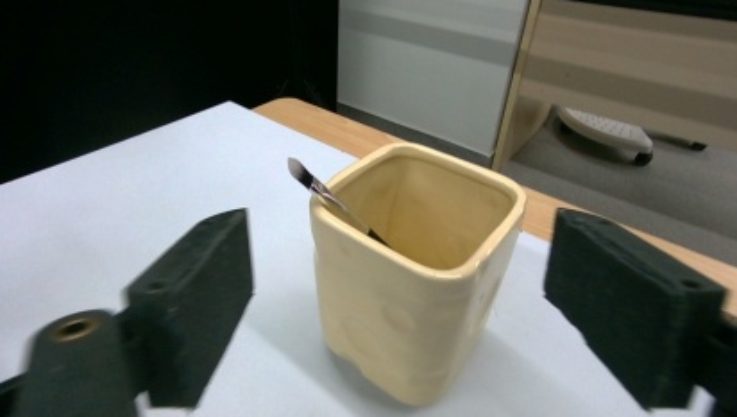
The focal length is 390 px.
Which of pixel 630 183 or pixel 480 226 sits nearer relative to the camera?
pixel 480 226

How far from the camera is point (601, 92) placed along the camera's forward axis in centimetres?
116.4

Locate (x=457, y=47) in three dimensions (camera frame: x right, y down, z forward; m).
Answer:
(0.303, -0.552, 1.325)

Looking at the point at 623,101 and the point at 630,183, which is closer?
the point at 623,101

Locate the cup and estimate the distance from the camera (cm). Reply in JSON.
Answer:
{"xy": [417, 278], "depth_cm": 14.4}

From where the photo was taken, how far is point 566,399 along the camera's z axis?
0.214m

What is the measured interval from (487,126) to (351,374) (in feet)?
4.329

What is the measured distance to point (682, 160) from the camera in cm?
161.8

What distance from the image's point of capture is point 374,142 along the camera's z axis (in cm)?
48.1

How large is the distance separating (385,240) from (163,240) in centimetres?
18.2

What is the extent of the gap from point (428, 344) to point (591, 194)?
150.2 centimetres

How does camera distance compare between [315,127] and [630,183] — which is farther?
[630,183]

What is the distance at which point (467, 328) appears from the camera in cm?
17.5

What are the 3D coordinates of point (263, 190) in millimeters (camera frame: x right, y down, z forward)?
(-97, -17, 362)

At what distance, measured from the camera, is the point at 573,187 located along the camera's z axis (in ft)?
4.801

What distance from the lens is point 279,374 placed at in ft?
0.730

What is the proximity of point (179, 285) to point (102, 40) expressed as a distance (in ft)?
3.828

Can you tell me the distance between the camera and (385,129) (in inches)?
64.61
